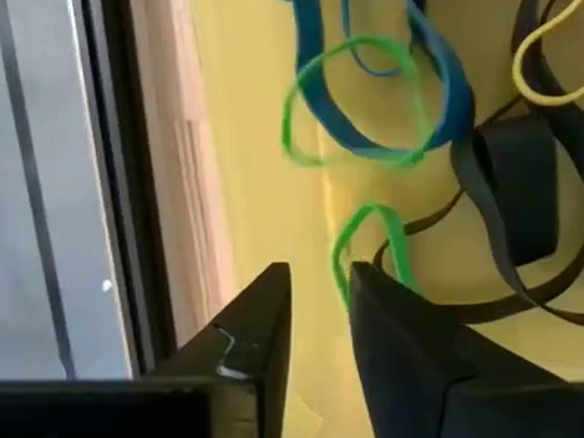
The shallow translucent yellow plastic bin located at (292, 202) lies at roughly 8.1 inches from the camera.
